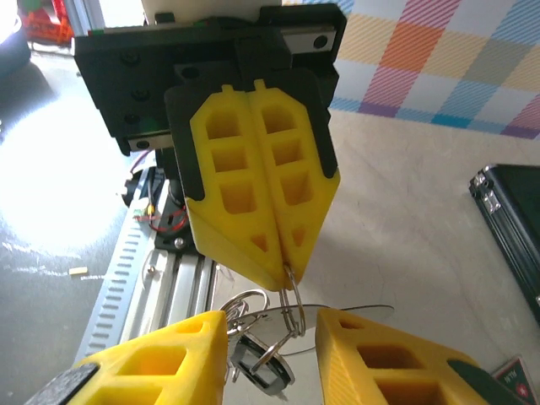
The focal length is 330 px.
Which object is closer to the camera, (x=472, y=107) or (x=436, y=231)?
(x=436, y=231)

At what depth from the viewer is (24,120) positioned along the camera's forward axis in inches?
21.23

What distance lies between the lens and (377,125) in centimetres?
66.5

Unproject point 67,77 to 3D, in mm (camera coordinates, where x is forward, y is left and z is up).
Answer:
(615, 371, 237)

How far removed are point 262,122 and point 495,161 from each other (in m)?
0.716

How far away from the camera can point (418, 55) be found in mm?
635

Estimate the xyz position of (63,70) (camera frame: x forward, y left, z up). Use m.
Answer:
(0.624, 0.385, 0.253)

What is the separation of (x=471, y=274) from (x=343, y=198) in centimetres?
21.9

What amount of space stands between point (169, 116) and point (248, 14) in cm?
6.1

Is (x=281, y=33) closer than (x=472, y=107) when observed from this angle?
Yes

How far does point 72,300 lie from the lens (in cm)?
39.2

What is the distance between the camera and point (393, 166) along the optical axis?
60.2 cm

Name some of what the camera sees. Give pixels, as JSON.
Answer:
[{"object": "flat silver key", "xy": [310, 320]}, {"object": "small dark oval tag", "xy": [263, 365]}, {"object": "keyring", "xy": [292, 290]}]

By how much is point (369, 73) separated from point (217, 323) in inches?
27.37

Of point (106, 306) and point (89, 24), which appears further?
point (89, 24)

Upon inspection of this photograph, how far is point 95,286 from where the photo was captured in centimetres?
40.6

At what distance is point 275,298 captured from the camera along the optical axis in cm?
42.9

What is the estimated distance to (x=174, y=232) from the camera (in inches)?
17.81
